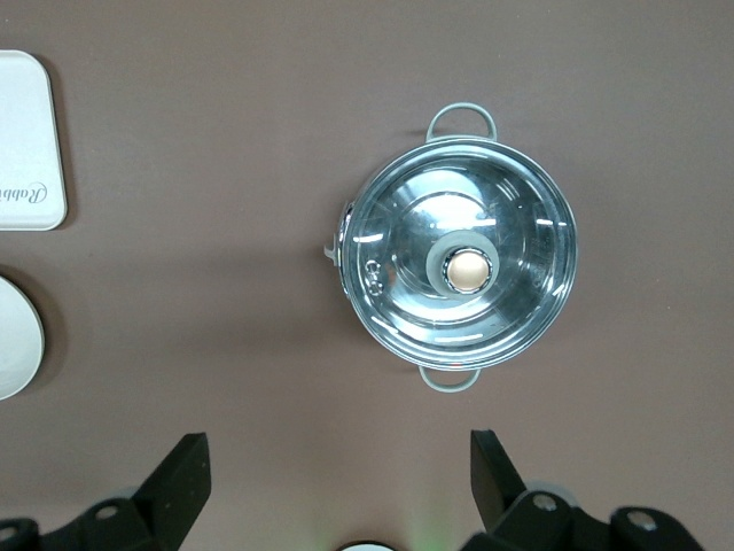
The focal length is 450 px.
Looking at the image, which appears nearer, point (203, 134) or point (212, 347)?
point (203, 134)

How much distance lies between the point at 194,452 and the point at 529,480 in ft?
2.087

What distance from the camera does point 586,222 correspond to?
1.877 feet

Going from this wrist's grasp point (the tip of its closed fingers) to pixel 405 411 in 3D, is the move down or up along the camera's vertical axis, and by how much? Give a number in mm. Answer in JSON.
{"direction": "down", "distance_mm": 131}

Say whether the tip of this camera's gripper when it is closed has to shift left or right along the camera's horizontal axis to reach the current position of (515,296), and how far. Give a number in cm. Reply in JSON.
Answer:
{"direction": "right", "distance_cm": 17.5}

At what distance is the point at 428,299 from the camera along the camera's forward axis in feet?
1.770

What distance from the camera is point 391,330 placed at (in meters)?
0.483

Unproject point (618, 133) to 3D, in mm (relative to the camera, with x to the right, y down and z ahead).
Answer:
(310, -179, 549)

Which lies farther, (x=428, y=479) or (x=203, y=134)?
(x=428, y=479)

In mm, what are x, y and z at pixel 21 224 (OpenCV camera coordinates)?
(-468, -71, 589)

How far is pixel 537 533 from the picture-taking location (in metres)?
0.093

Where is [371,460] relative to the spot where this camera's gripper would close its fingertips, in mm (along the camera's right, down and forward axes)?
(12, 209, 485)

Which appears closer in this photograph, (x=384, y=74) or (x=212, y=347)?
(x=384, y=74)

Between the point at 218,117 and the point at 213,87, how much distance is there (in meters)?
0.036

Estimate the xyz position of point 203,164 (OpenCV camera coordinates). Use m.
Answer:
(-0.215, -0.146, 0.572)

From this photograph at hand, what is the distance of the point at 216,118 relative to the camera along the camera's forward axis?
0.560 meters

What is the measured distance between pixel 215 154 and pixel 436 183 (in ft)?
0.935

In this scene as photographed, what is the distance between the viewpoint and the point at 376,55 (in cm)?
53.9

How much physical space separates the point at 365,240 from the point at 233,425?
1.176 feet

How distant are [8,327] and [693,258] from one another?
94.1cm

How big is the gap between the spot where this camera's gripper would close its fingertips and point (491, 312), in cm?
38.1

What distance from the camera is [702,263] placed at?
578 millimetres

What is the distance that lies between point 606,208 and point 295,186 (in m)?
0.401

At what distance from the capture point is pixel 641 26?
1.718ft

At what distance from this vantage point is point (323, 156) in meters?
0.566
